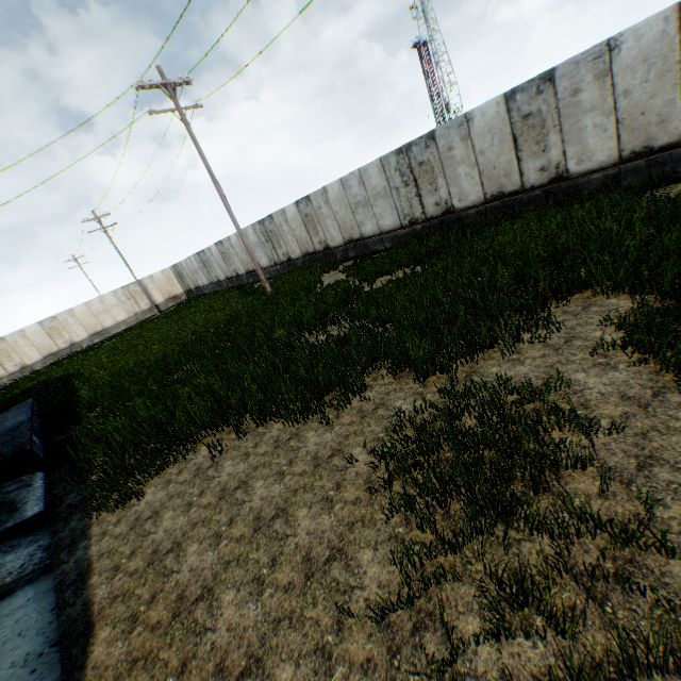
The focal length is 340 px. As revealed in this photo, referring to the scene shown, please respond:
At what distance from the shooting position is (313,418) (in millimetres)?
5516

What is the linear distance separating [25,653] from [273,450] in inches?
125

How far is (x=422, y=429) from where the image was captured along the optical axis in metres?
4.05

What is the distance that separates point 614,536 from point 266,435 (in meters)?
4.51

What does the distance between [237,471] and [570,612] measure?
4.12m

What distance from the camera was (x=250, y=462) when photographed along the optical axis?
201 inches

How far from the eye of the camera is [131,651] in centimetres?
316

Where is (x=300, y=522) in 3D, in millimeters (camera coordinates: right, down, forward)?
(-436, 1995, 3723)

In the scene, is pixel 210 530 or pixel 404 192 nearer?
pixel 210 530

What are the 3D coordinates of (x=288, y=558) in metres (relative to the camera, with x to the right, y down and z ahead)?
(-0.51, 2.17, 3.39)

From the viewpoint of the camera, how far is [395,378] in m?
5.55

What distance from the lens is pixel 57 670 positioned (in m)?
3.27

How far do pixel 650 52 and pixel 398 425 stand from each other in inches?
424

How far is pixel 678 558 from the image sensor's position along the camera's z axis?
2178 millimetres

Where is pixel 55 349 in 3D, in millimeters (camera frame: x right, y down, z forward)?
(-24673, 784, 29516)

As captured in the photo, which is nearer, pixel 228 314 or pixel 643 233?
pixel 643 233

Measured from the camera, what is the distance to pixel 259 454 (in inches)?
205

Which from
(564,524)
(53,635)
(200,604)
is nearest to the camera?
(564,524)

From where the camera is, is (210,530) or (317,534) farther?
(210,530)

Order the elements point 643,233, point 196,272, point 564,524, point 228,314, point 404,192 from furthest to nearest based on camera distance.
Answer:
point 196,272, point 228,314, point 404,192, point 643,233, point 564,524

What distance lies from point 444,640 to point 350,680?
700mm

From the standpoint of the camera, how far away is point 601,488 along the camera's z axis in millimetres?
2715

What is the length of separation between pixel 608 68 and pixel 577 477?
10756 millimetres
